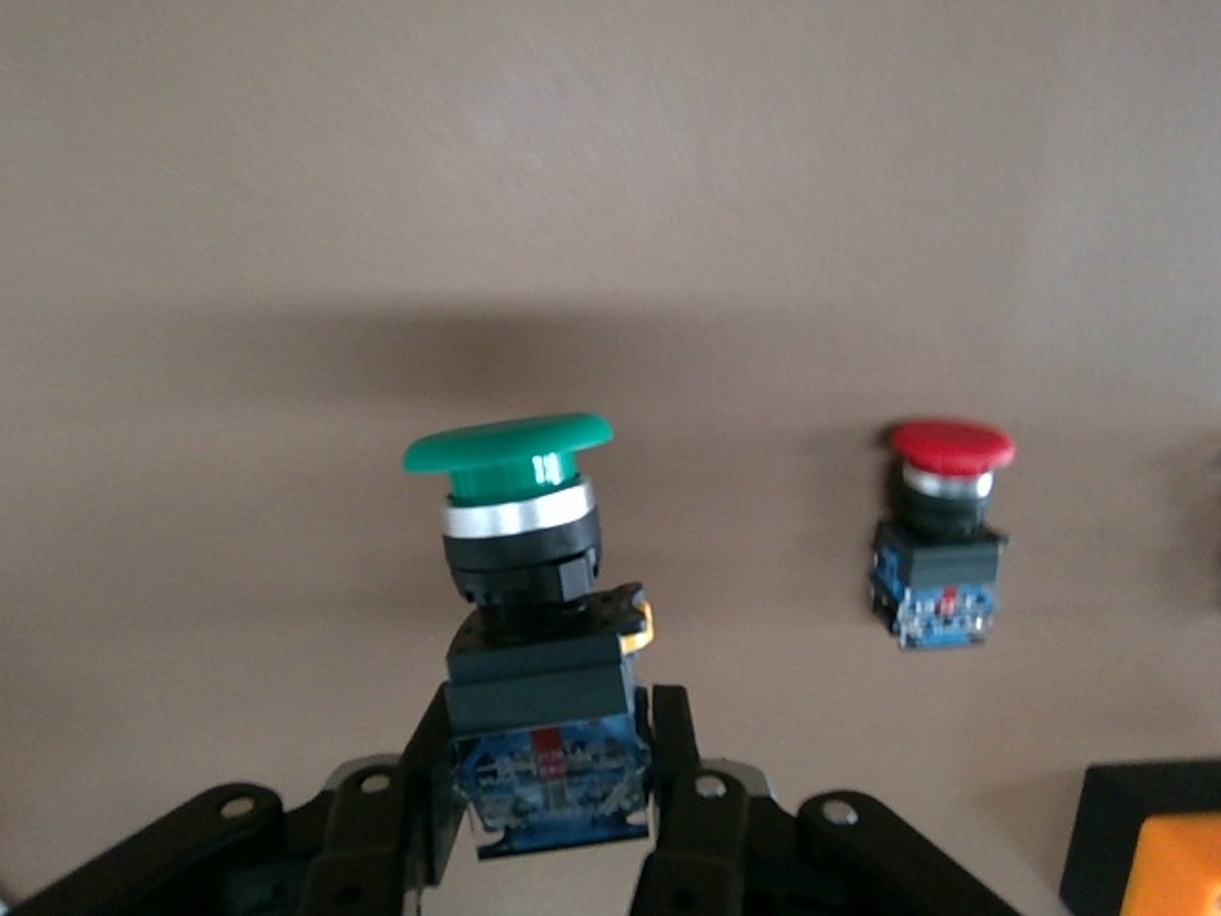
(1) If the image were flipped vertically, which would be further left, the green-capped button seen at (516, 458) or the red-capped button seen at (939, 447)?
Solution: the green-capped button
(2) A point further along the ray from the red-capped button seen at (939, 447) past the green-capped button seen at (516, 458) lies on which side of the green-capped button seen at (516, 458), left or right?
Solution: left
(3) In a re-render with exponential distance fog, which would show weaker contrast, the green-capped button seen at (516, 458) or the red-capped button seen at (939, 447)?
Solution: the red-capped button
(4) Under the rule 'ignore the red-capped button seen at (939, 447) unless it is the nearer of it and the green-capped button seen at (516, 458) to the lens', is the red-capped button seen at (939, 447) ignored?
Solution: yes
